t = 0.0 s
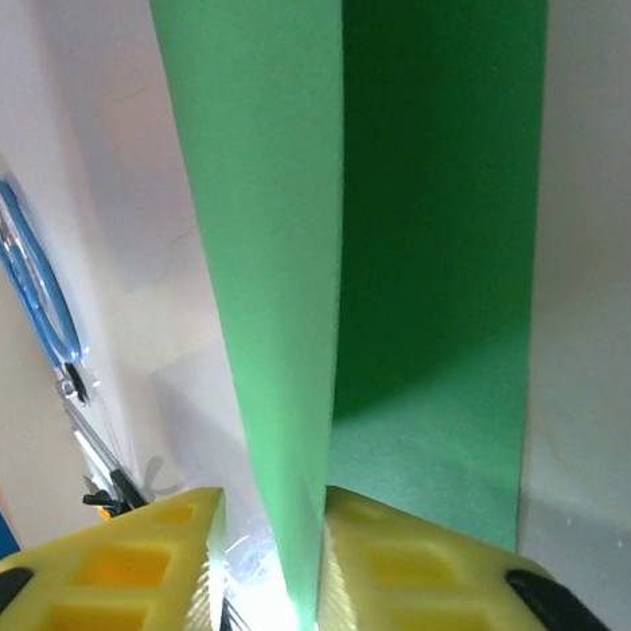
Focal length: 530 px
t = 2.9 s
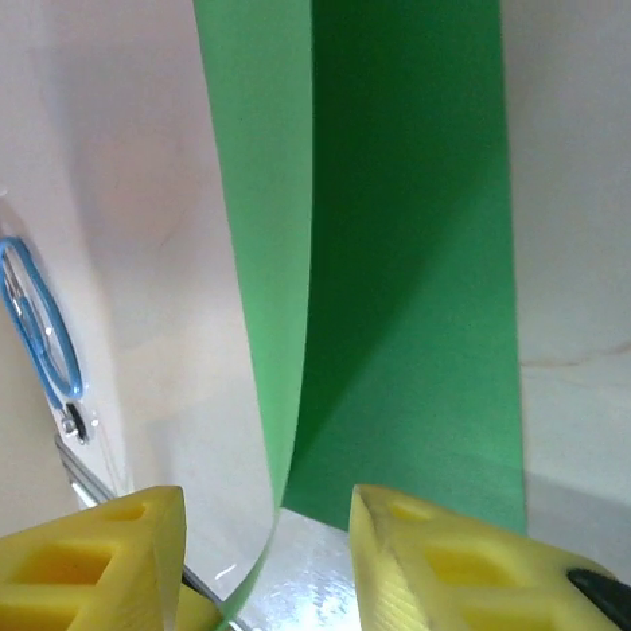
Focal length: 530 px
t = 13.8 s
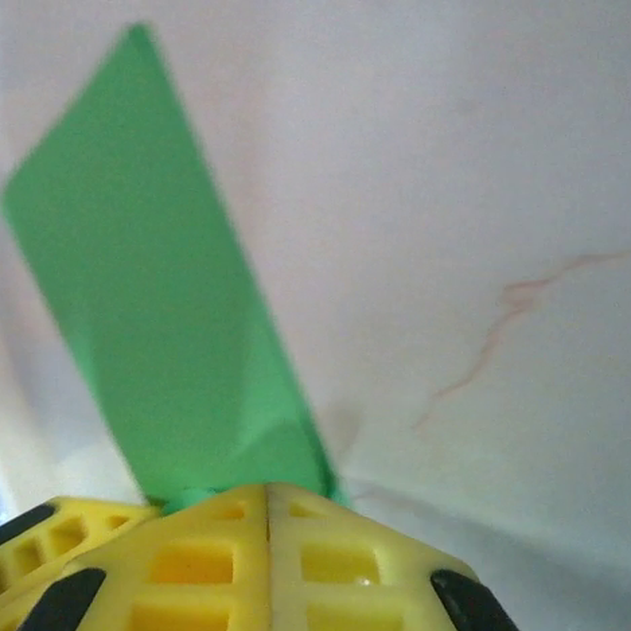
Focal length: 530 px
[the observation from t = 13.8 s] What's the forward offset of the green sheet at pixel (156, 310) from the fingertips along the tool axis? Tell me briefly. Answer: Something like 1.9 in.
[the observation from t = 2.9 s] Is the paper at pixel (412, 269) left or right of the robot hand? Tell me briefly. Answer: Should be right.
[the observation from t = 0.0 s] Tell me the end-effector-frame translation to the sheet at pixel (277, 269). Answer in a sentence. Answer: Move 0.1 in to the right, 1.3 in up and 1.3 in forward.
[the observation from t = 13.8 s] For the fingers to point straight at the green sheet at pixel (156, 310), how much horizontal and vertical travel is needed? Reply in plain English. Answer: 1.1 in to the left and 0.7 in up, then it's aligned.
